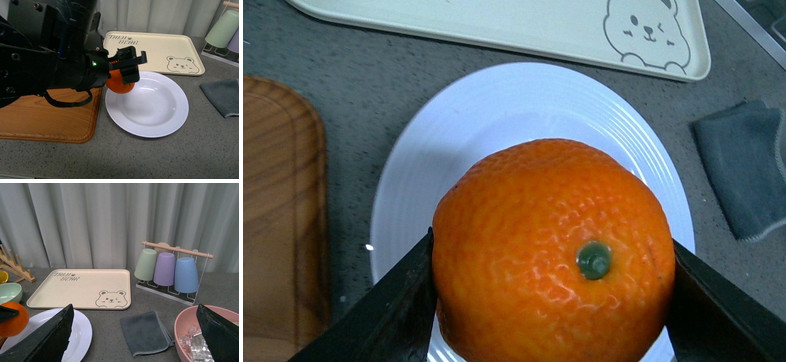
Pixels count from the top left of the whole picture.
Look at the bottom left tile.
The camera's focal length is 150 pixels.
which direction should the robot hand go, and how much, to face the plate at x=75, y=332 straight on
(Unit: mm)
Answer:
Left: 135 millimeters and down: 286 millimeters
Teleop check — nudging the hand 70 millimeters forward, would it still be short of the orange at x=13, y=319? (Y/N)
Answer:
Y
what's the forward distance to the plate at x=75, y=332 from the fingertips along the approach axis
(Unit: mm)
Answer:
206 millimeters
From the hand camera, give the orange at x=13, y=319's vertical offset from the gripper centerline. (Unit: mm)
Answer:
Down: 179 millimeters
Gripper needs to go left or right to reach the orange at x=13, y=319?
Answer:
Left
